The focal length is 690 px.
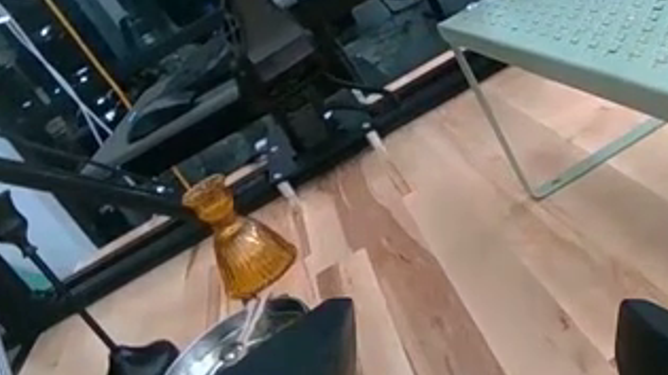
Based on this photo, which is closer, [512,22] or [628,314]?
[628,314]

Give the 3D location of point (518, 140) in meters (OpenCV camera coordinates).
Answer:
(0.157, -0.039, 0.579)

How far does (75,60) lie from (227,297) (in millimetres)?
3235

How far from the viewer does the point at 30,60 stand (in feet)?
11.527

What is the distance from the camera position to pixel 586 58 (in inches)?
10.38

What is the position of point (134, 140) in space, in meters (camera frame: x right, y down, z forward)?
(-0.311, -0.074, 1.157)

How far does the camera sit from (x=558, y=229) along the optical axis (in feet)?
1.408

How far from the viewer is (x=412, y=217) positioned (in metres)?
0.556

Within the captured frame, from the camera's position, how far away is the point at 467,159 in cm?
59.8

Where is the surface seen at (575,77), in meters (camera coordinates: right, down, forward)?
(0.098, -0.045, 0.274)

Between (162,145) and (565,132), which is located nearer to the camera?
(565,132)

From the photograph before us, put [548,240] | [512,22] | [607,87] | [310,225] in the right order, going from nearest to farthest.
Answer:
1. [607,87]
2. [512,22]
3. [548,240]
4. [310,225]

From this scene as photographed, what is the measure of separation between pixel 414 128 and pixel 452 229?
0.257 meters

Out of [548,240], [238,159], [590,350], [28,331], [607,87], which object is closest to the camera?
[607,87]

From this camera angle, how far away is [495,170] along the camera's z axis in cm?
55.2

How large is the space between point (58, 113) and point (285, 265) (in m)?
3.301

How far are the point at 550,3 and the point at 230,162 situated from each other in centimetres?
68.4

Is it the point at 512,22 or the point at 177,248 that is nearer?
the point at 512,22

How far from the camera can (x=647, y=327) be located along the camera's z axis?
3.53 inches

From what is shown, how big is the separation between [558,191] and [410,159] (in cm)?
21.7

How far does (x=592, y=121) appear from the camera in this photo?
53.4 centimetres

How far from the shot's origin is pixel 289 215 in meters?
0.708

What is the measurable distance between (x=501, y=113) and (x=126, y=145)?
2.277 ft
